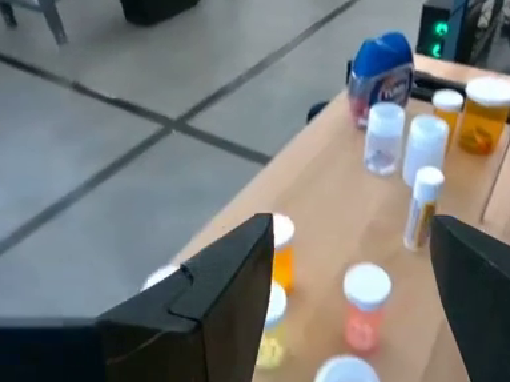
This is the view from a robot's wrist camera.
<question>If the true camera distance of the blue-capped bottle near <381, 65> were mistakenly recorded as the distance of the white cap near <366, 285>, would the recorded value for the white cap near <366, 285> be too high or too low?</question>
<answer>too high</answer>
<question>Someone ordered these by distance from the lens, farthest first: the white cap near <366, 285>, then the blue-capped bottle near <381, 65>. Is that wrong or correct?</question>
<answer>wrong</answer>
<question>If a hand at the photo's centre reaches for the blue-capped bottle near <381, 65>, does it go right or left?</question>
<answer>right</answer>
